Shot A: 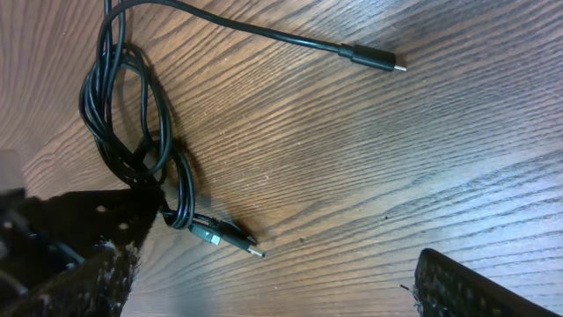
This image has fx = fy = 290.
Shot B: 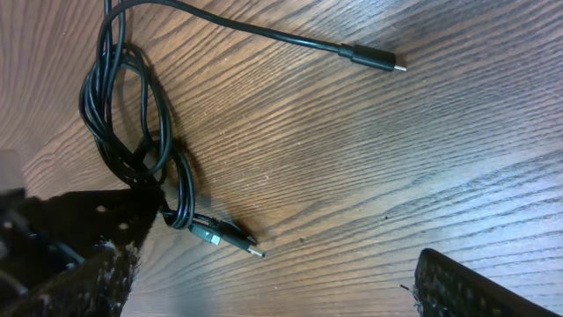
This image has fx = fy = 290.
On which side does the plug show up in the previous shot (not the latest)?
right
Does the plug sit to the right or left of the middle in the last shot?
right
